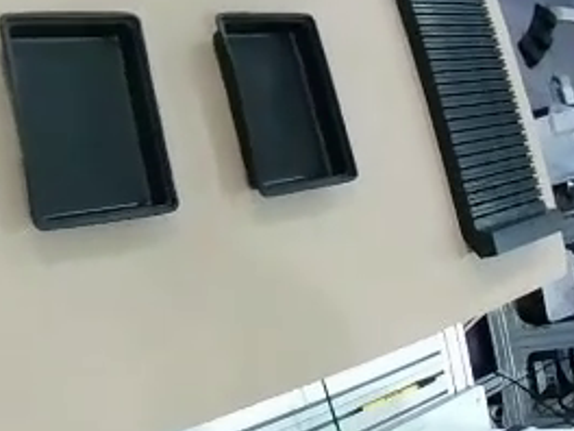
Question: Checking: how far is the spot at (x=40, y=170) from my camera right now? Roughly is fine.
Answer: ~642 mm

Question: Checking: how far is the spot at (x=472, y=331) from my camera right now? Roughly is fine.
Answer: ~2285 mm

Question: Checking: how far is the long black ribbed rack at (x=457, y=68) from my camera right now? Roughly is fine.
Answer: ~1016 mm

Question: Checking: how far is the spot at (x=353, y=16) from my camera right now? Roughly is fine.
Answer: ~938 mm

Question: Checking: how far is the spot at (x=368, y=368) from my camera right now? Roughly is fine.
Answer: ~1029 mm

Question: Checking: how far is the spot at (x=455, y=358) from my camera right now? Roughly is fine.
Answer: ~1158 mm

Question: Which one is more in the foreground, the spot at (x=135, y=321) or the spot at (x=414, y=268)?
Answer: the spot at (x=135, y=321)

